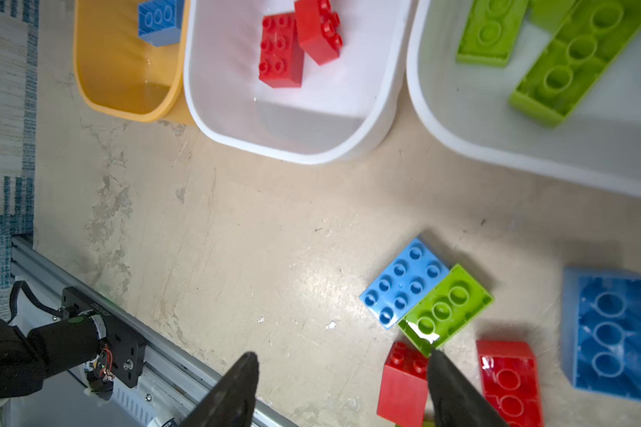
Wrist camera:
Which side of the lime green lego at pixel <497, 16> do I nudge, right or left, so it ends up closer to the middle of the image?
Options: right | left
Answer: right
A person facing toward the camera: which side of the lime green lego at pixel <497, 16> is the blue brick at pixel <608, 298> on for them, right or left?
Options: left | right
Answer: left
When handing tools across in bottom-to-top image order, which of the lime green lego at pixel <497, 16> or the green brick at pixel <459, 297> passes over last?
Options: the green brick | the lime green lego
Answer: the lime green lego
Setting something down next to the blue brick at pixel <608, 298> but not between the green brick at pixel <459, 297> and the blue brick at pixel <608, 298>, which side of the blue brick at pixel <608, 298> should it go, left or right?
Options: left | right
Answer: right
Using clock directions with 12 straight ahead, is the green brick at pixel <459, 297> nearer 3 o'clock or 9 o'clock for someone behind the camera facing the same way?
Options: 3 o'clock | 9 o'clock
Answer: 3 o'clock
